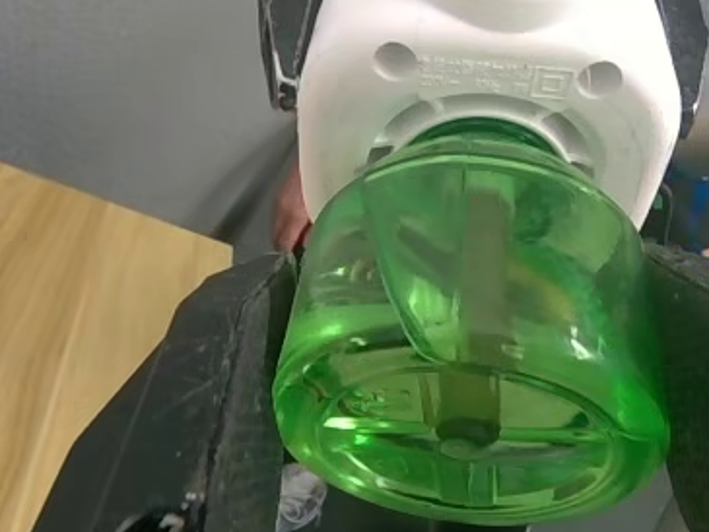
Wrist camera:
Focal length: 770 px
Seen from the camera, the spot at pixel (564,391) lies at a depth of 8 centimeters.
Seen from the camera, the spot at pixel (294,422) lies at a depth of 9 centimeters.
Seen from the camera, the spot at pixel (653,373) lies at a depth of 8 centimeters.
Seen from the camera, the spot at pixel (208,354) lies at a depth of 7 centimeters.
Seen from the camera, the spot at pixel (622,4) lies at a depth of 9 centimeters.
